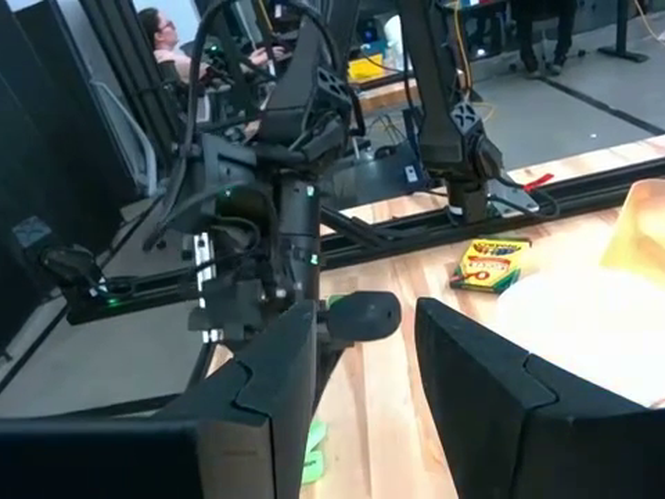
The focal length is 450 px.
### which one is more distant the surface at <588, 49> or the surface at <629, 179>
the surface at <588, 49>

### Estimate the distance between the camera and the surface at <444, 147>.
55.1 cm

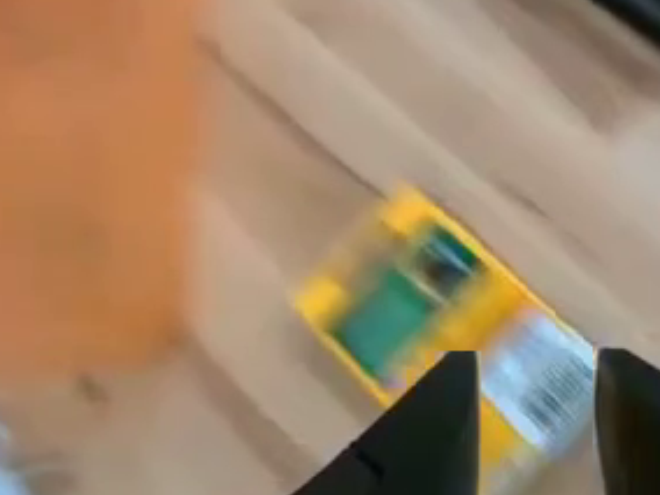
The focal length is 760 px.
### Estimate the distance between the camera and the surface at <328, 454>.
29.9 cm

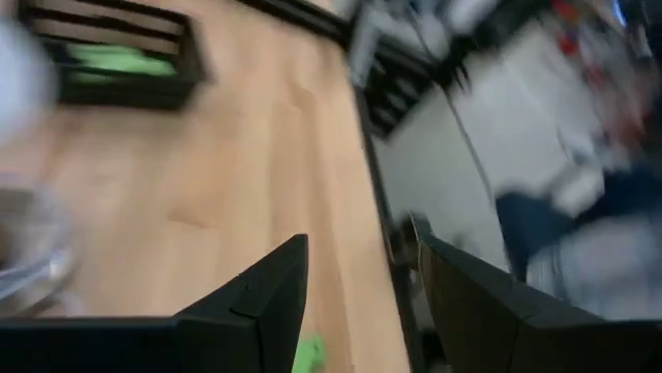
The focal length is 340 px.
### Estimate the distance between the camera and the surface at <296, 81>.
49.5 cm

